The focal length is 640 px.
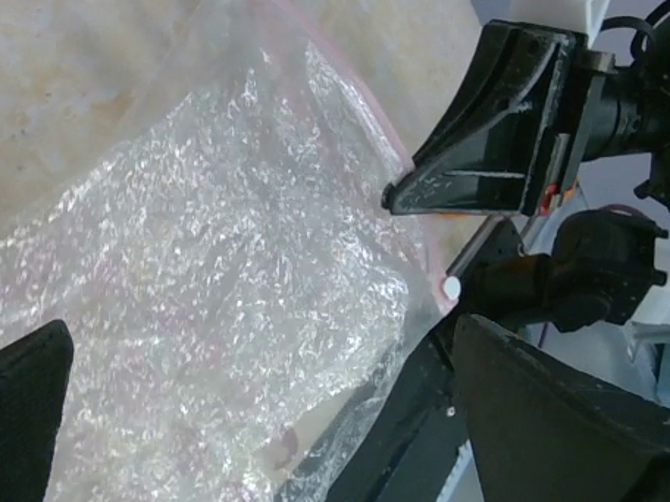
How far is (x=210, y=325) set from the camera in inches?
15.07

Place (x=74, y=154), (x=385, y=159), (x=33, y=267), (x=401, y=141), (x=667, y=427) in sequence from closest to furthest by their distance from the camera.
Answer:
1. (x=667, y=427)
2. (x=33, y=267)
3. (x=74, y=154)
4. (x=385, y=159)
5. (x=401, y=141)

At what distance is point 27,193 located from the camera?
1.027 feet

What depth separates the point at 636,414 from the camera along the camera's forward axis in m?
0.099

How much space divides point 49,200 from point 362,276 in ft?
0.809

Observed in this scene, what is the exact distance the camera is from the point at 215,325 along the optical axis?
15.17 inches

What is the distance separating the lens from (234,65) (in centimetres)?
43.8

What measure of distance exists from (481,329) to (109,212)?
0.853ft

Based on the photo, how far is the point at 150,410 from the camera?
1.116ft

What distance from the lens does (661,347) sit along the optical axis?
3.214 ft

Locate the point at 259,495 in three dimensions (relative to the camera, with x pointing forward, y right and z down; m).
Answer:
(0.389, -0.048, 0.151)

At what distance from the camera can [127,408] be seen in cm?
33.0

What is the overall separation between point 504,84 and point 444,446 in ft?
1.020

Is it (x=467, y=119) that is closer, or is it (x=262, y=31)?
(x=467, y=119)

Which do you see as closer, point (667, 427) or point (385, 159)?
point (667, 427)

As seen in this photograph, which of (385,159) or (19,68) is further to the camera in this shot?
(385,159)

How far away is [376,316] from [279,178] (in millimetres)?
133

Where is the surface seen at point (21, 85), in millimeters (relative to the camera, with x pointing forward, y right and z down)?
(320, -167, -88)

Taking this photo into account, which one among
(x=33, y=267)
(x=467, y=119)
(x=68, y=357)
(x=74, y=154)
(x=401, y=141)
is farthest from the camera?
(x=401, y=141)

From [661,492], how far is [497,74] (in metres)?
0.319

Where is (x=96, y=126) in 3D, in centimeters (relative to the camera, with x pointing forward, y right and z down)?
(35.0, -13.7, -7.1)

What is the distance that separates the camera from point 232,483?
0.375 m

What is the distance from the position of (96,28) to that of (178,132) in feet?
0.254
